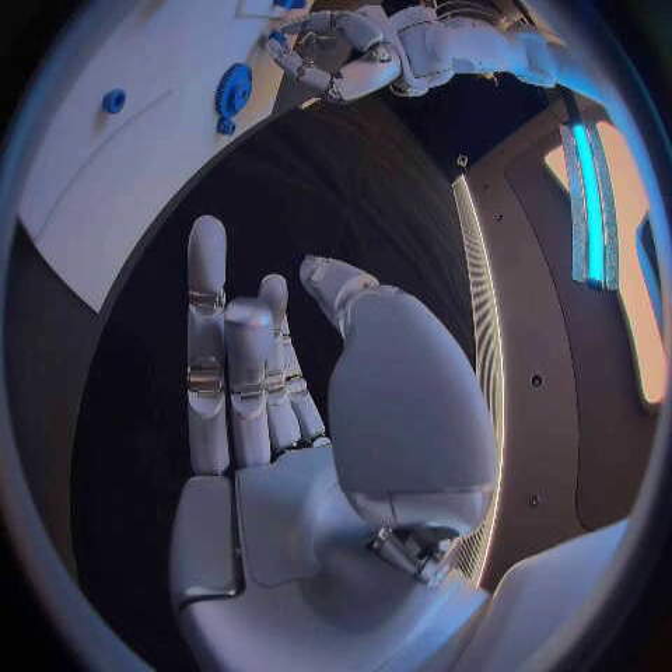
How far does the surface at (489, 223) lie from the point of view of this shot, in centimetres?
approx. 167.0 centimetres
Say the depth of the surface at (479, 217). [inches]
approx. 71.9 inches
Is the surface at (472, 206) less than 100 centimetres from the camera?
no
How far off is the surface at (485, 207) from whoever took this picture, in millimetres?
approx. 1725 millimetres
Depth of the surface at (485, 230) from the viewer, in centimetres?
approx. 173.5 centimetres
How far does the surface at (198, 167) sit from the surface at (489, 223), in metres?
approx. 2.731 metres
